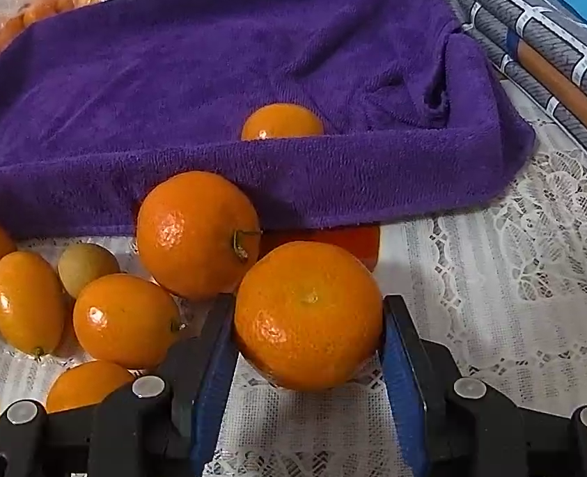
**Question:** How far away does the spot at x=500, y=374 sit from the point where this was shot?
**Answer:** 11.8 centimetres

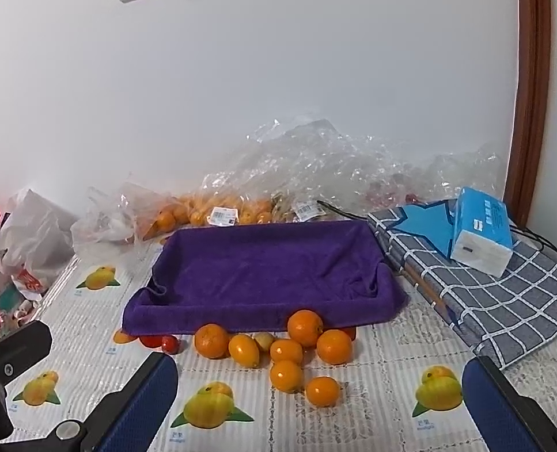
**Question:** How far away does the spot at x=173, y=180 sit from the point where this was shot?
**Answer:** 75.5 centimetres

